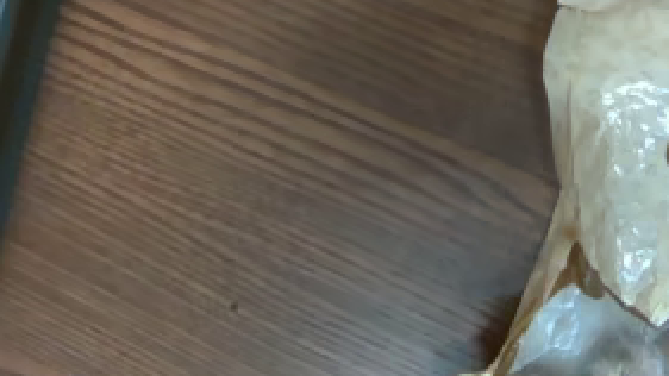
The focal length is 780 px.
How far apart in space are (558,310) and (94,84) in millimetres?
197

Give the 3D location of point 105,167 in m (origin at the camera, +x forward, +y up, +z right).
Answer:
(0.326, 0.008, -0.088)

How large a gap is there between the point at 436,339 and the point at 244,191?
9.2cm

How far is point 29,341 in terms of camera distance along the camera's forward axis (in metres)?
0.361

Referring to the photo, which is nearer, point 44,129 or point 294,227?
point 294,227

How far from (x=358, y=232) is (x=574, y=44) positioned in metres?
0.113

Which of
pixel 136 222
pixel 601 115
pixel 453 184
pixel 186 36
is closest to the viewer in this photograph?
pixel 601 115

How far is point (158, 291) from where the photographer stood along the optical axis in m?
0.331

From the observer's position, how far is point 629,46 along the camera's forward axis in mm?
209

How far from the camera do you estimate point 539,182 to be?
0.264 metres

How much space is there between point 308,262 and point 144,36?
106 millimetres

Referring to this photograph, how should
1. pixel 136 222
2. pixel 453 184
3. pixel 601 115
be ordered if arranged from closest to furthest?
pixel 601 115 → pixel 453 184 → pixel 136 222

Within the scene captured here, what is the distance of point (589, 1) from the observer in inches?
8.46

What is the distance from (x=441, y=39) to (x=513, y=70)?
0.027 metres

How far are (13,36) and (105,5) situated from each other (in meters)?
0.037

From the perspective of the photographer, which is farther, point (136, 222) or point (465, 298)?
point (136, 222)

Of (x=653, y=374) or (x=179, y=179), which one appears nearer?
(x=653, y=374)

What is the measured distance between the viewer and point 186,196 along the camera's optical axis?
316 millimetres

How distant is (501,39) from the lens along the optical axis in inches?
10.18

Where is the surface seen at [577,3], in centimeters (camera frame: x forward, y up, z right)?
(21.7, 5.4, 7.1)

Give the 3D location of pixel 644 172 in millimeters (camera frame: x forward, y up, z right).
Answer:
(216, 4, 91)

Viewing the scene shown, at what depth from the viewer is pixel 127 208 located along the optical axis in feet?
1.073

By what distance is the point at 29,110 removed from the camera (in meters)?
0.330
